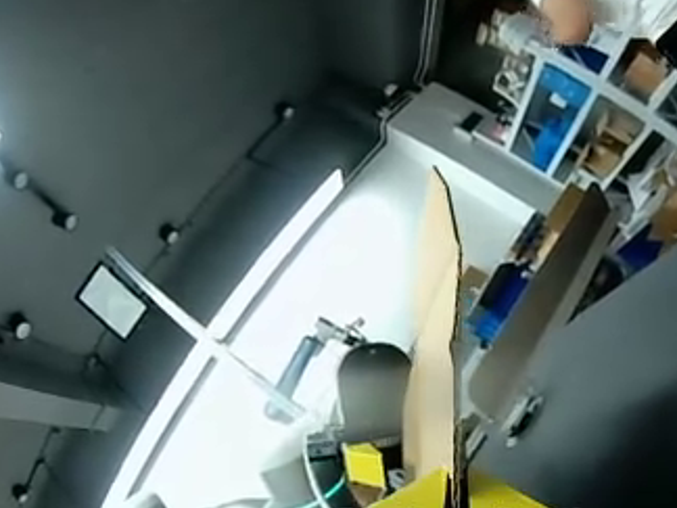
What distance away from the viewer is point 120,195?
9.597 ft

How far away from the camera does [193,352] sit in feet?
10.653

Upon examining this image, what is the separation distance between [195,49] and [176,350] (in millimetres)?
2308

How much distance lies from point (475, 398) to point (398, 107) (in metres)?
3.060

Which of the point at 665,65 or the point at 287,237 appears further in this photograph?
the point at 287,237

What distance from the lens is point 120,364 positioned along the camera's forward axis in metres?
3.515

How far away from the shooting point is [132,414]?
337.0 centimetres

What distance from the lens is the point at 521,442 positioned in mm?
506

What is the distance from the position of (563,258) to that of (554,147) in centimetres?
156.8

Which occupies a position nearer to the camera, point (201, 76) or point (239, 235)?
point (201, 76)

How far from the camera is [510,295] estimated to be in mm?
2132

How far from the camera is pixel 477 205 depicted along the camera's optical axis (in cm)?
370.3

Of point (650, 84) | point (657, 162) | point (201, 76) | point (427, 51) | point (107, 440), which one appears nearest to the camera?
point (650, 84)

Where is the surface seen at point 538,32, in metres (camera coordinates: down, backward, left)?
(-1.462, -2.348, -1.144)

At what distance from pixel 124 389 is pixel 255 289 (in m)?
1.515

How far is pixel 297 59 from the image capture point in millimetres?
3664

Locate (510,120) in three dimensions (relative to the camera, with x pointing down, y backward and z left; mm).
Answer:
(-1104, -3216, -1304)

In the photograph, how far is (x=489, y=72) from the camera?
3.697 metres

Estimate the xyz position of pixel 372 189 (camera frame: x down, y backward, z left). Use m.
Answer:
(-0.585, -3.969, -0.297)

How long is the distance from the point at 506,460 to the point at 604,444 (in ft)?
0.892

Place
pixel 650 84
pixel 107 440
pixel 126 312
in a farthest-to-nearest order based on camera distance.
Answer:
pixel 107 440
pixel 650 84
pixel 126 312

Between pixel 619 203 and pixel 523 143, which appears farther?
pixel 523 143

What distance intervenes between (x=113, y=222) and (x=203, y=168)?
898mm
